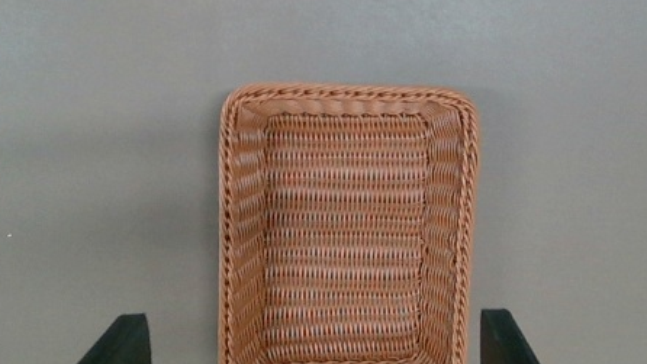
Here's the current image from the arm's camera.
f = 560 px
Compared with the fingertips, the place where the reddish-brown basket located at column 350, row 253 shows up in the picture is higher.
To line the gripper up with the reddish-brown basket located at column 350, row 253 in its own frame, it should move 0.5 inches right and 5.3 inches down.
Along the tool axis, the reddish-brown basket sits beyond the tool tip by 16.6 inches.
